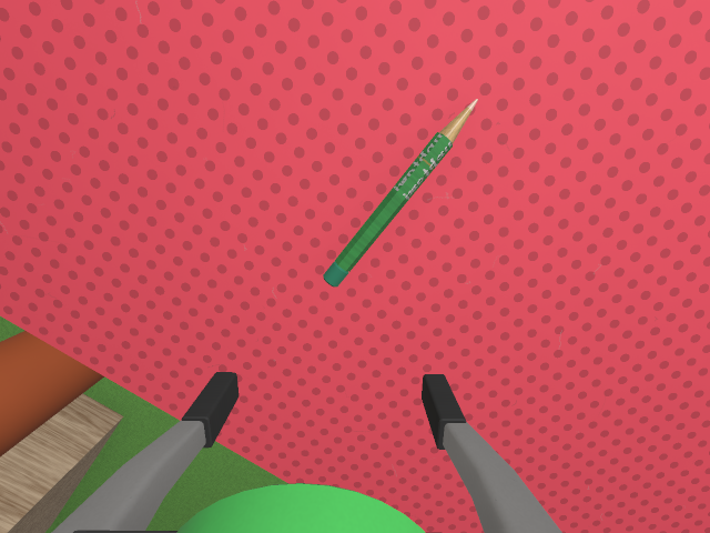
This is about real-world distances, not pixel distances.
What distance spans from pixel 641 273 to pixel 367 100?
0.594 feet

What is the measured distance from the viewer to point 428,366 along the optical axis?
19.6 cm

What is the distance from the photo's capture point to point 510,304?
0.184 m

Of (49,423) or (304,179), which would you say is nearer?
(304,179)

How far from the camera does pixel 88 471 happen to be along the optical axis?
1016 millimetres

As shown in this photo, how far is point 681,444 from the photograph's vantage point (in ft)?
0.684

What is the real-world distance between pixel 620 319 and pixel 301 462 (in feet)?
0.738

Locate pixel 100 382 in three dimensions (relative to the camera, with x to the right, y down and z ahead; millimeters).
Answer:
(-756, 344, 924)

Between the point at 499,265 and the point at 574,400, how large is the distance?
10.7 cm

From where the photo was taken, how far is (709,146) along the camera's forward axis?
6.26 inches

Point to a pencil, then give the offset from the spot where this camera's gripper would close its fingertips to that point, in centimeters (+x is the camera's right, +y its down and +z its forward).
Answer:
(396, 198), offset (3.2, -8.9, 1.8)

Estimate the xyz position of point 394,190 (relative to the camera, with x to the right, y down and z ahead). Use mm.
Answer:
(20, -39, 160)

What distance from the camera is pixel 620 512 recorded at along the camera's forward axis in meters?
0.225

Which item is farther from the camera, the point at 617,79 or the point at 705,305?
the point at 705,305

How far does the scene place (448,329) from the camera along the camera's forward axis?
0.619ft

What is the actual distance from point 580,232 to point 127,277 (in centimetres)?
26.0

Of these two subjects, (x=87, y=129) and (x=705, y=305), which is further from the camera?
(x=705, y=305)

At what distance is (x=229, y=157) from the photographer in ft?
0.539
